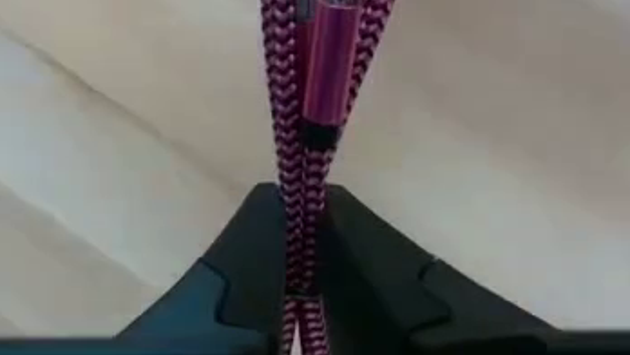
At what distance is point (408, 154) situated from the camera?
15.4cm

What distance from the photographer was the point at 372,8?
86 millimetres

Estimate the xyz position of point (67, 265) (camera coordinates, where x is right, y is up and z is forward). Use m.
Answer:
(-0.078, -0.028, 0.181)

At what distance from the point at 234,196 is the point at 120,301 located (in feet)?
0.17

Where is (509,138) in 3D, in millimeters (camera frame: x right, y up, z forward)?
(47, 10, 149)

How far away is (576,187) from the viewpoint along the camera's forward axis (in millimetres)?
151

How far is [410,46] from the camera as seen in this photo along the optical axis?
146 millimetres

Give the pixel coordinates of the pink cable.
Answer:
[315,66]

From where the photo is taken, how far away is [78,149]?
0.17 meters

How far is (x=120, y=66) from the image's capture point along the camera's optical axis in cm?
15.8

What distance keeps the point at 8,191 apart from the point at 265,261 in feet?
0.44

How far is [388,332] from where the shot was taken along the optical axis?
0.07 m

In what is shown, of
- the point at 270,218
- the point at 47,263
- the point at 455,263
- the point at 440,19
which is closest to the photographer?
the point at 270,218

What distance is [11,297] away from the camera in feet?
0.62

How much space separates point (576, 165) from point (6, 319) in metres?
0.18

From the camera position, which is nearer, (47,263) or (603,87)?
(603,87)

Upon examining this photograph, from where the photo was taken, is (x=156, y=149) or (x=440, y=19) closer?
(x=440, y=19)
